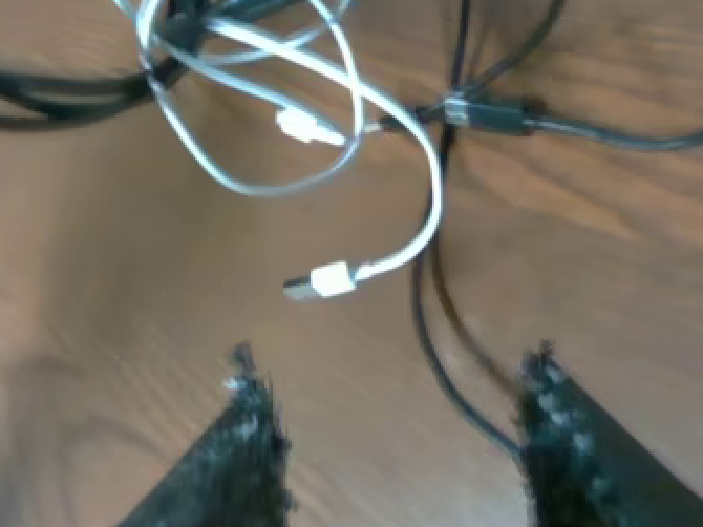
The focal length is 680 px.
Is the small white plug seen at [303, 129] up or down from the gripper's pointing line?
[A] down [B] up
[A]
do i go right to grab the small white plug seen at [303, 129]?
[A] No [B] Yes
[A]
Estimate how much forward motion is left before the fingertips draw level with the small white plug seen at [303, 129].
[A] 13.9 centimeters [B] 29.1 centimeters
[B]
